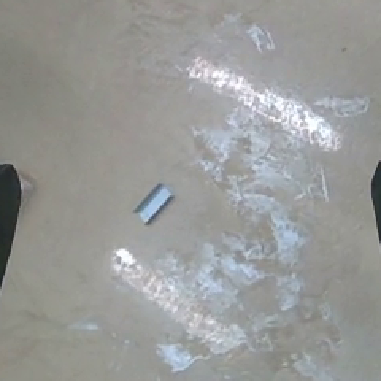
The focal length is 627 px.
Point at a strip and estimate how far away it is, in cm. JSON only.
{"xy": [156, 203], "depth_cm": 41.7}
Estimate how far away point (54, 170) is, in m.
0.457
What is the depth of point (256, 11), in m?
0.428
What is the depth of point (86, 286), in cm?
42.2
